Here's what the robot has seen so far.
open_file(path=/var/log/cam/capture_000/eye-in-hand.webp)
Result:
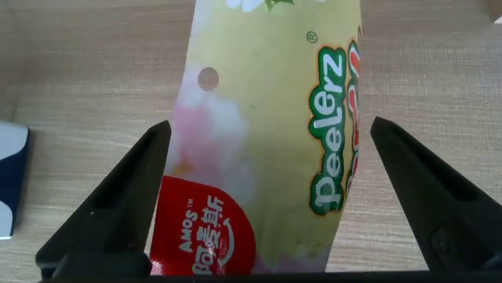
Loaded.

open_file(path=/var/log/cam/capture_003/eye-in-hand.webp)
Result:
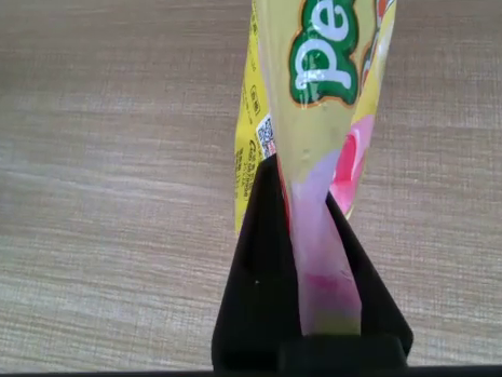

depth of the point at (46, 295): approx. 22.5 centimetres
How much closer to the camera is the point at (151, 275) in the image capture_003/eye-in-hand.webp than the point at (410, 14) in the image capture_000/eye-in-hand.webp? 4.5 centimetres
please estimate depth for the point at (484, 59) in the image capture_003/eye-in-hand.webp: approx. 22.2 centimetres
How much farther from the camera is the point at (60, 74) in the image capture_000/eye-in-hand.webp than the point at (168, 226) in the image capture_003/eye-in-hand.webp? 5.3 centimetres
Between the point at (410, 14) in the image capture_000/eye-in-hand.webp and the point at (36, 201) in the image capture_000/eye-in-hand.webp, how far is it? approx. 42.4 centimetres
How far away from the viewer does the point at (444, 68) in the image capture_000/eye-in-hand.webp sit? approx. 24.9 centimetres
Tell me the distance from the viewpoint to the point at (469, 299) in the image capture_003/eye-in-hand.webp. approx. 19.2 centimetres
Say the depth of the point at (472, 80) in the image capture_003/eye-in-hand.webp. approx. 22.0 centimetres
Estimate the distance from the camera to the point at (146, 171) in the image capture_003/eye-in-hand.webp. approx. 23.5 centimetres
